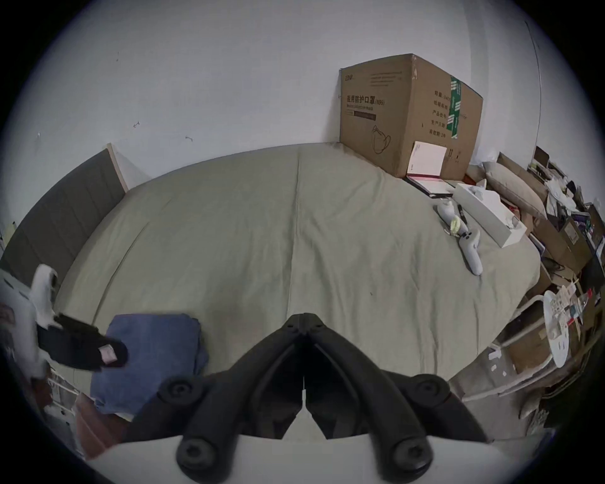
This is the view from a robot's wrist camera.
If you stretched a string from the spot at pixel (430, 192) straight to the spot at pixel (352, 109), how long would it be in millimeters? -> 624mm
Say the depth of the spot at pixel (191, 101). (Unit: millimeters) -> 650mm
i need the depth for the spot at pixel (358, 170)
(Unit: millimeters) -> 623mm
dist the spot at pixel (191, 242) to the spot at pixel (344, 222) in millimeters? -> 356mm
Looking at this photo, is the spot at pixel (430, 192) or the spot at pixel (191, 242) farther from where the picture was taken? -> The spot at pixel (430, 192)
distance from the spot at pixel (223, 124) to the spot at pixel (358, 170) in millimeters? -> 789mm
